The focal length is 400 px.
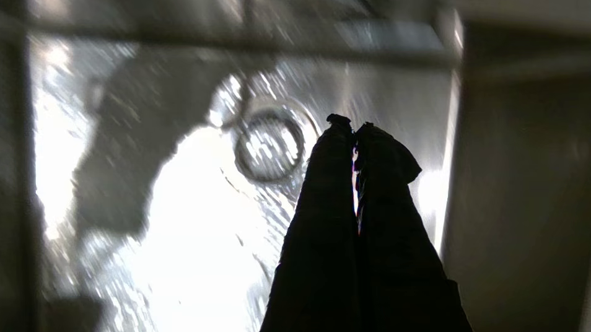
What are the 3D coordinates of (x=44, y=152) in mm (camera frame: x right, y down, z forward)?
(-238, -13, 391)

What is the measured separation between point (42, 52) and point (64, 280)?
0.741ft

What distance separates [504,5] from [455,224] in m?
0.297

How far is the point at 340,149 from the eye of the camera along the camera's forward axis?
118mm

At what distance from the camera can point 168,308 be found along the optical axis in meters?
0.455

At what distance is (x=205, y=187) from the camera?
0.438 m

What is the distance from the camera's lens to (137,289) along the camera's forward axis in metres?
0.442

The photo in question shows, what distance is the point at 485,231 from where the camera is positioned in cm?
44.9

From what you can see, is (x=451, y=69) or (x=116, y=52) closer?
(x=116, y=52)

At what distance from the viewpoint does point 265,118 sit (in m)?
0.441

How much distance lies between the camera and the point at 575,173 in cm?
34.3

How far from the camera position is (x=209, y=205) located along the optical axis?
443mm

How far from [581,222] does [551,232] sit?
0.032 metres

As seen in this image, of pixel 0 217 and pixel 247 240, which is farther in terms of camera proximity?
pixel 247 240

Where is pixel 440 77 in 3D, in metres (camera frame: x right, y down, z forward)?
(0.177, -0.108, 0.484)

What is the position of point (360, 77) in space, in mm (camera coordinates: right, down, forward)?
(75, -102, 460)

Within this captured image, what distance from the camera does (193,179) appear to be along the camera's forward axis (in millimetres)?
434

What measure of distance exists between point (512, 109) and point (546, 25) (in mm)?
138

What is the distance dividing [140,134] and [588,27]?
0.397 meters

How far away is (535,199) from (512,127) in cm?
7.7
